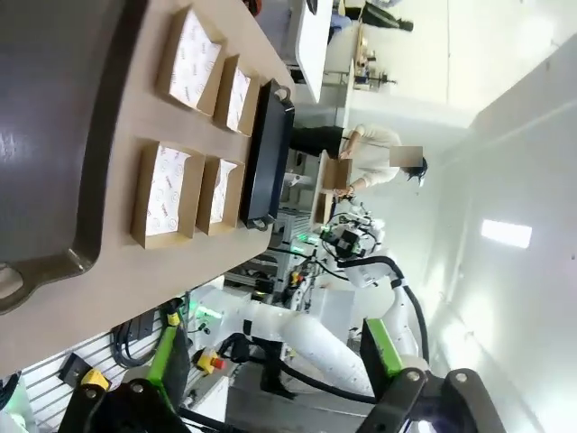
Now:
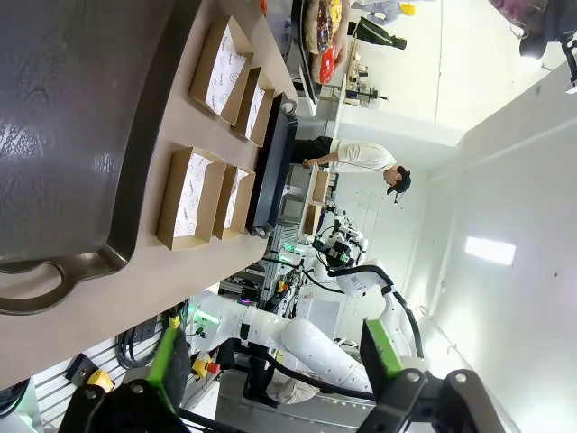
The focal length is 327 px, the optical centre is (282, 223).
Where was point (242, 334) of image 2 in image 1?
[245, 329]
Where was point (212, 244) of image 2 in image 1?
[196, 240]
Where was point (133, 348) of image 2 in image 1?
[130, 347]
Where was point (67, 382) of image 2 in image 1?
[60, 382]
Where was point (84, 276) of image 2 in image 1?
[45, 279]
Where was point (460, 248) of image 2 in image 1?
[476, 232]
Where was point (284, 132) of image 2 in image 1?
[281, 120]
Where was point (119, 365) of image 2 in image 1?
[116, 364]
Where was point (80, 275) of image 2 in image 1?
[41, 278]
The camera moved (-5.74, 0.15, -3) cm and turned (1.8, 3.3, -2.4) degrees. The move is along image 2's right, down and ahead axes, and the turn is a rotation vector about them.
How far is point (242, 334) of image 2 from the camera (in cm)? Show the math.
Same point in image 1: (245, 329)
Lens distortion: small
Without the rotation = (245, 329) rotated by (-1.8, -3.3, 2.4) degrees = (221, 339)
Parallax in x = 221 - 242 = -21 px
Pixels from centre = 221 - 282 = -61 px
Depth = (focal length · move right - pixels from centre · move ahead) / parallax = (327 · (-5.74) - (-61) · (-3)) / (-21) = (-1876.98 - 183) / (-21) = -2059.98 / (-21) = 98.1 cm
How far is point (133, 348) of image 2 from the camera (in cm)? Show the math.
Same point in image 1: (130, 347)
Lens distortion: too large to triangulate
Depth by eye ≈ 66.2 cm
